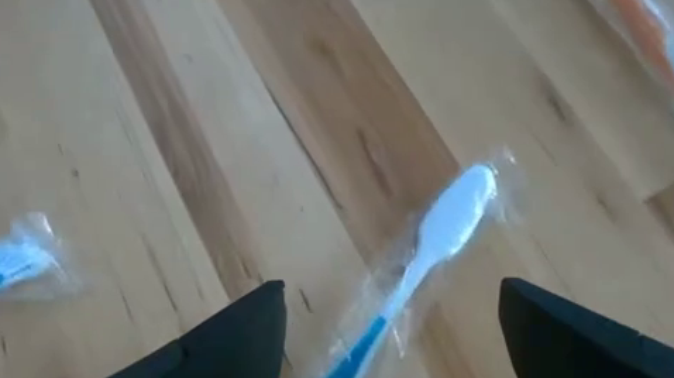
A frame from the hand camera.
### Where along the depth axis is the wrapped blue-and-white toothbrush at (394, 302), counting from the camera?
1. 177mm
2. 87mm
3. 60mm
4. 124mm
4.

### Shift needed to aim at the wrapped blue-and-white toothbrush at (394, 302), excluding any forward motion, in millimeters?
0mm left, then 10mm down

